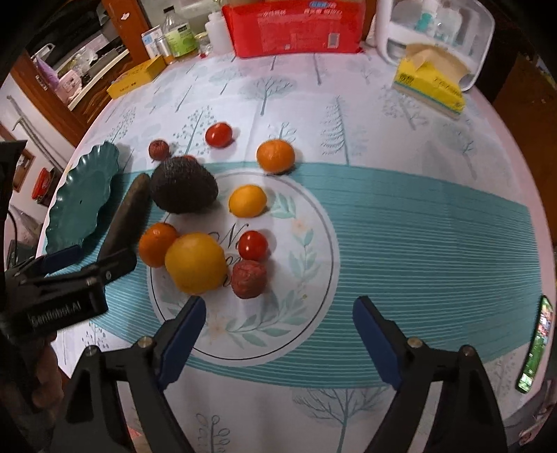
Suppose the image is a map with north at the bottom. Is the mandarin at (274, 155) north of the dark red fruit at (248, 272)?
No.

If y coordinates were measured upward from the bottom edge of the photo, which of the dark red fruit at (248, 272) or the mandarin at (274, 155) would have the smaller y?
The dark red fruit.

